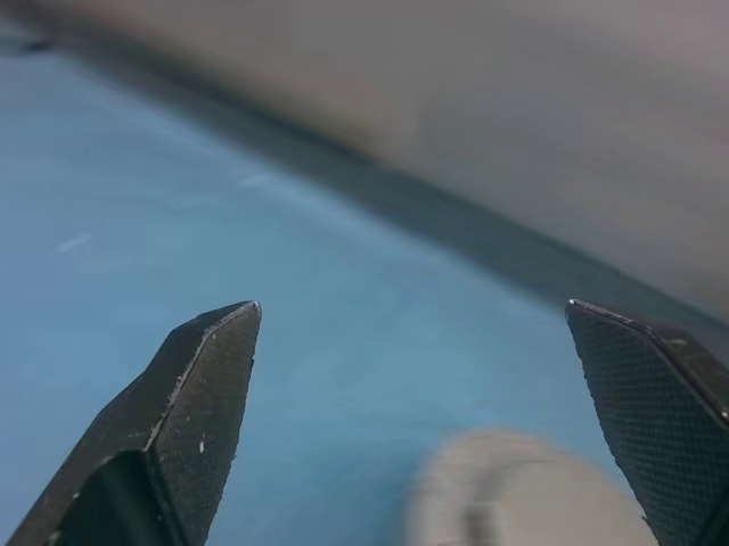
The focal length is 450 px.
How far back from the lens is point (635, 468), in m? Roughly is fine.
Approx. 0.08 m

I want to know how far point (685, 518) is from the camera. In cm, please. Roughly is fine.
Approx. 7 cm

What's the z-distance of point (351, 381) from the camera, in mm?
Approx. 225 mm

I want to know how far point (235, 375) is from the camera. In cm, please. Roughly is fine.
Approx. 9 cm

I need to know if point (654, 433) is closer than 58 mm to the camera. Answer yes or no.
No

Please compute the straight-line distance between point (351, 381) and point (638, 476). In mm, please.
Approx. 157 mm

